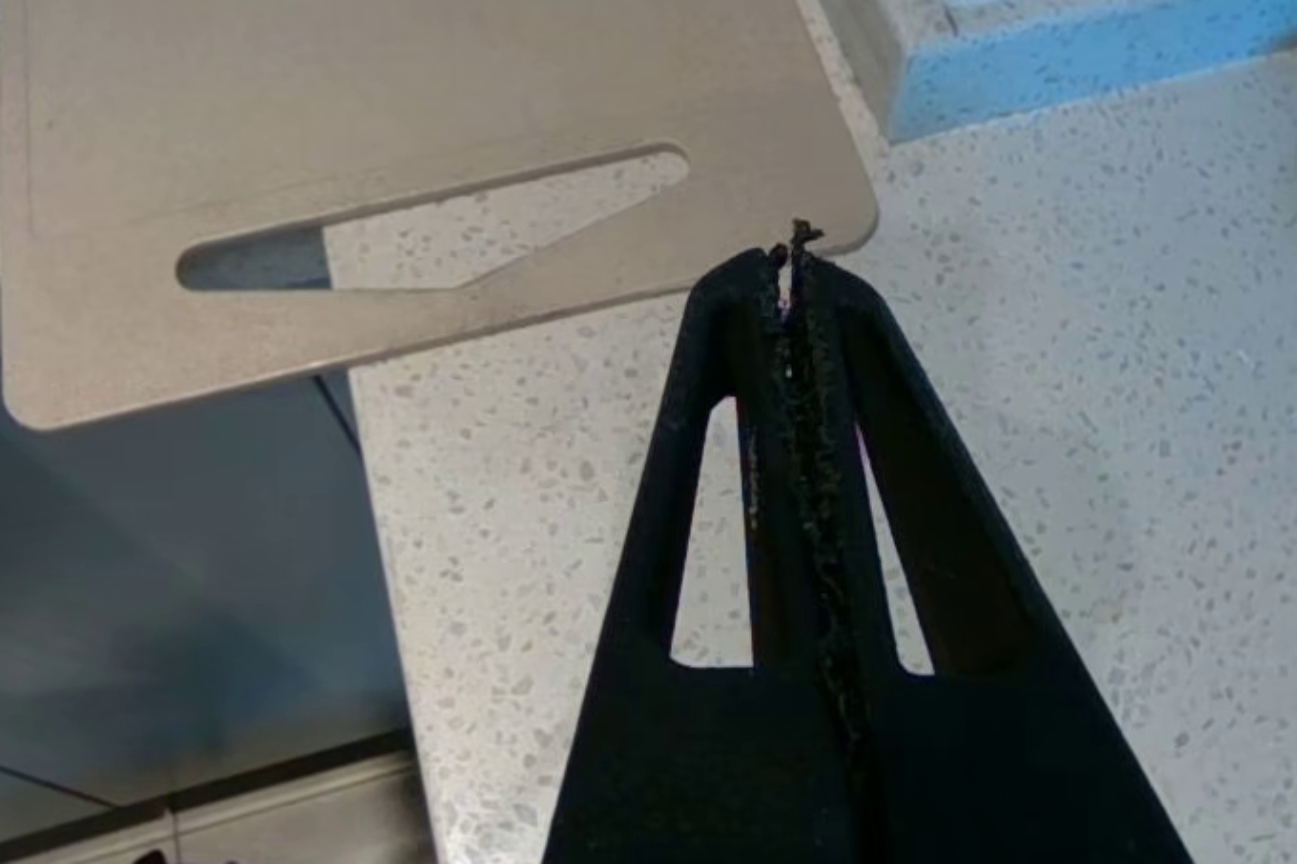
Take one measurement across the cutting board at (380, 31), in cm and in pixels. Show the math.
True size: about 25.3 cm
Opposite edges: (0, 37), (801, 26)
Size in pixels = sqrt((801 - 0)^2 + (37 - 26)^2) = 801 px
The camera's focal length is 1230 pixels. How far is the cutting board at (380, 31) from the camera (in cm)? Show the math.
Distance = focal length * true size / size in pixels = 1230 * 25.3 / 801 = 38.9 cm
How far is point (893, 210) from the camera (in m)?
0.36
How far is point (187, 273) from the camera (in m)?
0.35
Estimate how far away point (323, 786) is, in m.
1.15
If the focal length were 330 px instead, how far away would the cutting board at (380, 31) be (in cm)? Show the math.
Distance = focal length * true size / size in pixels = 330 * 25.3 / 801 = 10.4 cm
